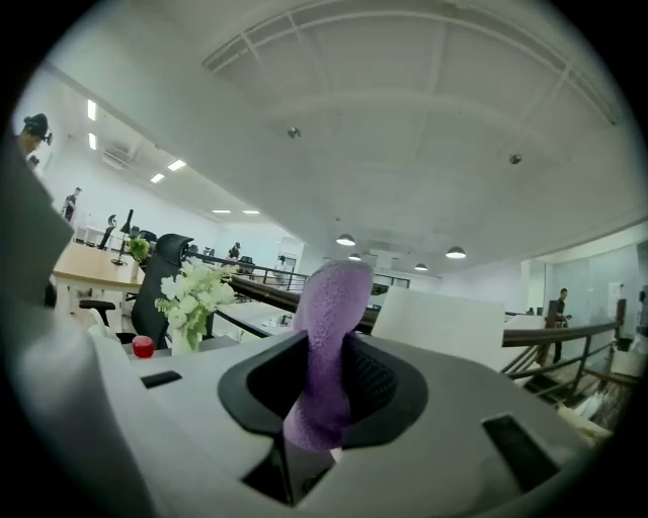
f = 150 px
The range from the camera to the spot at pixel 400,202 is 3.63m.
The spot at pixel 230,156 is more remote from the camera than the spot at pixel 196,153 by 0.46m.
The range from the camera to the spot at pixel 264,141 is 2.30m.
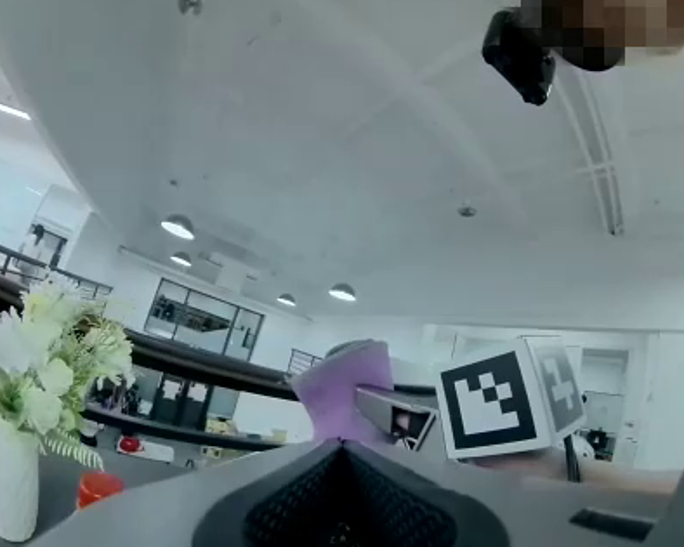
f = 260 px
The range from the camera to the cloth at 349,382 is 0.28m.
The spot at pixel 259,304 is more remote from the camera than the spot at pixel 440,171 by 4.19m.
The range from the camera to the spot at pixel 292,176 is 3.88m.
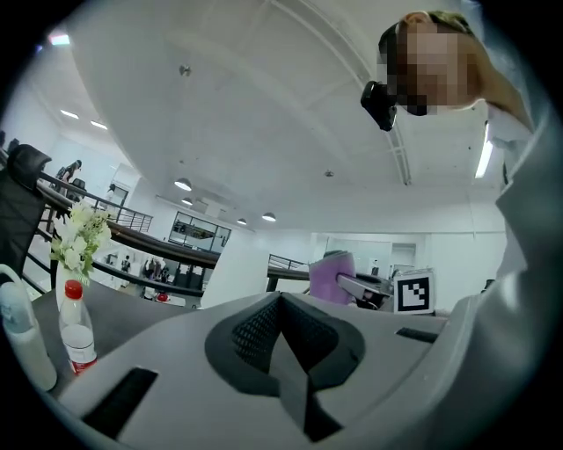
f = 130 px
The range from the camera to the cloth at 330,274 is 0.29m.
The spot at pixel 224,165 is more remote from the camera than the spot at pixel 395,192 by 1.20m.
The range from the camera to the spot at pixel 274,173 is 4.04m.
